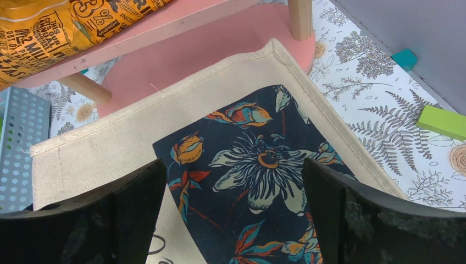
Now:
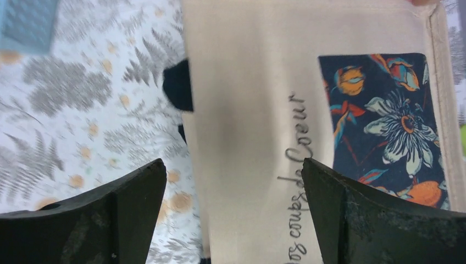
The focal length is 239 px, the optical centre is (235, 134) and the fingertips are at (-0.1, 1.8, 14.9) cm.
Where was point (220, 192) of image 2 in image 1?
out of view
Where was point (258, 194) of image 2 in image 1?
out of view
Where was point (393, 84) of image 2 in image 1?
[238, 130]
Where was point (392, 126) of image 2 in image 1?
[247, 171]
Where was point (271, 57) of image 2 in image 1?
[115, 165]
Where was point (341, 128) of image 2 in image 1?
[185, 200]
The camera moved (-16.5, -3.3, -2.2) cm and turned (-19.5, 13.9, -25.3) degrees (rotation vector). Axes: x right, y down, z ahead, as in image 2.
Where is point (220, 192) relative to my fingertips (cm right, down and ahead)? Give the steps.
Match in image 1: out of view, so can't triangulate
Depth ≈ 18.6 cm
Right of the camera = (x − centre x) × depth / focal length = (220 − 235) × 18.6 / 239 = -1.2 cm
Down from the camera = (y − centre y) × depth / focal length = (192 − 134) × 18.6 / 239 = 4.5 cm
Offset = (right, down, depth) − fingertips = (-1.2, 4.5, 18.6) − (-0.1, 1.8, 14.9) = (-1.1, 2.7, 3.7) cm
Between the fingers? no
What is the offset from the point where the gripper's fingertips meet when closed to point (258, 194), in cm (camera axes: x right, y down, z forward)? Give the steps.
Match in image 1: out of view, so can't triangulate
Depth ≈ 19.2 cm
Right of the camera = (x − centre x) × depth / focal length = (258 − 235) × 19.2 / 239 = 1.8 cm
Down from the camera = (y − centre y) × depth / focal length = (194 − 134) × 19.2 / 239 = 4.8 cm
Offset = (right, down, depth) − fingertips = (1.8, 4.8, 19.2) − (-0.1, 1.8, 14.9) = (1.9, 3.0, 4.3) cm
Between the fingers? no
